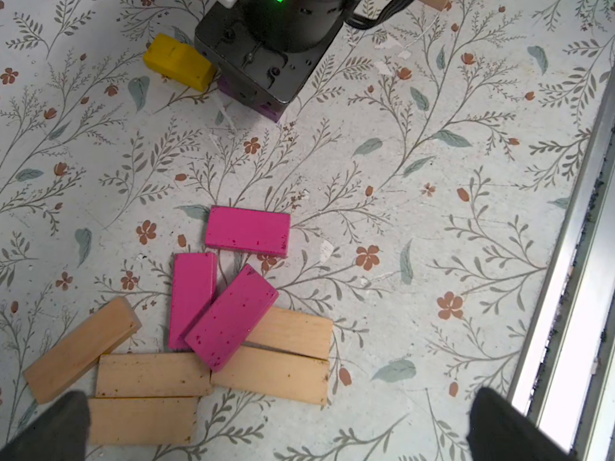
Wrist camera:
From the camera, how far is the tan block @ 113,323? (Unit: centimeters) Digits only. 26.2
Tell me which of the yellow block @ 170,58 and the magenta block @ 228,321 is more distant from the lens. yellow block
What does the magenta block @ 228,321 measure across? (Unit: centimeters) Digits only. 2.9
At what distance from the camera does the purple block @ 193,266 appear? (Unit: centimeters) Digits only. 27.1
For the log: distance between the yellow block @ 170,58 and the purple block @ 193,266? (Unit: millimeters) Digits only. 170
